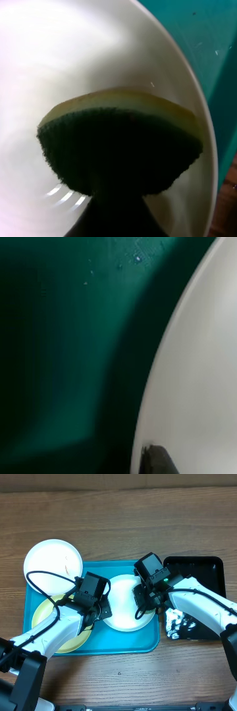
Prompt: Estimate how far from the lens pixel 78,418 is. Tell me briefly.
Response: 10.3 centimetres.

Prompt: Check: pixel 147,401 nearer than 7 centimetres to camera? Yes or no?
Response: No.

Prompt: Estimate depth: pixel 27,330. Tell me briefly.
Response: About 9.7 centimetres from the camera.

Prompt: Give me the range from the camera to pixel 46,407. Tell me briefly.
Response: 10.1 centimetres.

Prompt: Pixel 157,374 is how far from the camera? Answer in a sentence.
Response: It's 9.8 centimetres away.

